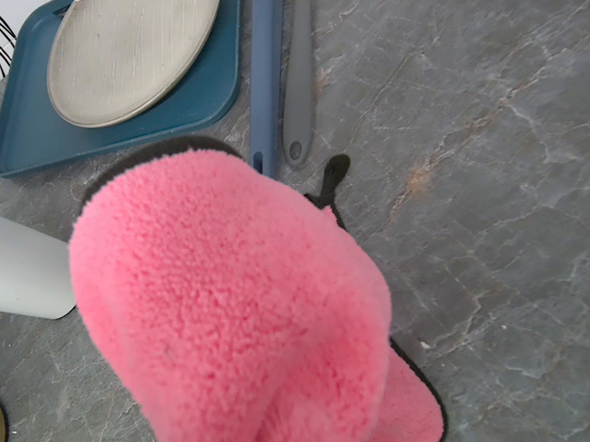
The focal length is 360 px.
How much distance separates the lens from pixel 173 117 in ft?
1.008

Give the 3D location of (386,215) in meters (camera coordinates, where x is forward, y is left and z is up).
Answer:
(0.243, -0.054, 0.002)

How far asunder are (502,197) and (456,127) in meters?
0.049

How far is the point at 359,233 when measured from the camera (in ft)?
0.798

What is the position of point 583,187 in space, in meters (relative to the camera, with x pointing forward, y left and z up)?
(0.224, -0.145, 0.015)

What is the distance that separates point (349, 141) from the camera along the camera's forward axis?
26.6cm

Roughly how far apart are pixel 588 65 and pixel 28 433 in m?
0.448

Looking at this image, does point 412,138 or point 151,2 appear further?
point 151,2

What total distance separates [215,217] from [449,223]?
187mm

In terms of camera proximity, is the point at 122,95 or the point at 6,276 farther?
the point at 122,95

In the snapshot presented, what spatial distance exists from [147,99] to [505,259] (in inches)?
10.96

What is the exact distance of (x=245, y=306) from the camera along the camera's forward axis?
0.071 m

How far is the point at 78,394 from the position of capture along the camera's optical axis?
9.89 inches

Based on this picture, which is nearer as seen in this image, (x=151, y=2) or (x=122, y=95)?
(x=122, y=95)

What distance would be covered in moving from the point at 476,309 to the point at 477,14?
0.589ft

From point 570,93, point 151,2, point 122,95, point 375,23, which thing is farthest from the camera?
point 151,2

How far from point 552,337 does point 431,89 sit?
0.150m

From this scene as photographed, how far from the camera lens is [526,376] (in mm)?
200

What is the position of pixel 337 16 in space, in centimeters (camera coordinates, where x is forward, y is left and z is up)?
(30.3, -2.8, 14.6)

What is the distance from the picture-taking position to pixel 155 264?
0.071 metres

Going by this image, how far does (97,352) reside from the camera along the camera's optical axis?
0.259 metres

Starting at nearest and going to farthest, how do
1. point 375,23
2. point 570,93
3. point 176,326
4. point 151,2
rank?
point 176,326 < point 570,93 < point 375,23 < point 151,2

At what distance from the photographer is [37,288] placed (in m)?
0.239
